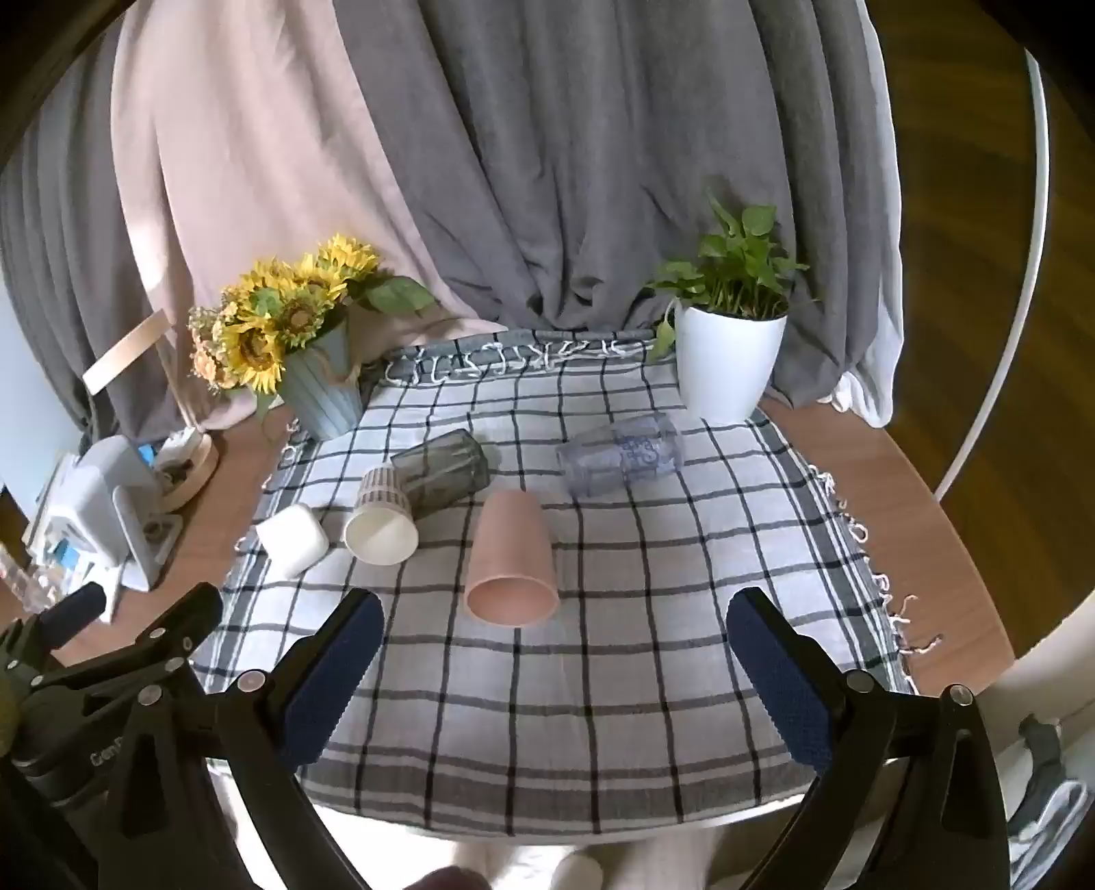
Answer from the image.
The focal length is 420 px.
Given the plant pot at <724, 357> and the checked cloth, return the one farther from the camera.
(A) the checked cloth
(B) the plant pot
(B)
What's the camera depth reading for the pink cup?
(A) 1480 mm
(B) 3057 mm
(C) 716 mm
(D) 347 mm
(D)
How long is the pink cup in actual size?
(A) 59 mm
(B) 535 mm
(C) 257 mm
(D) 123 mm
(D)
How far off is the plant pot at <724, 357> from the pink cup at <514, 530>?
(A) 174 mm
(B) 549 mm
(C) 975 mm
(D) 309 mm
(D)
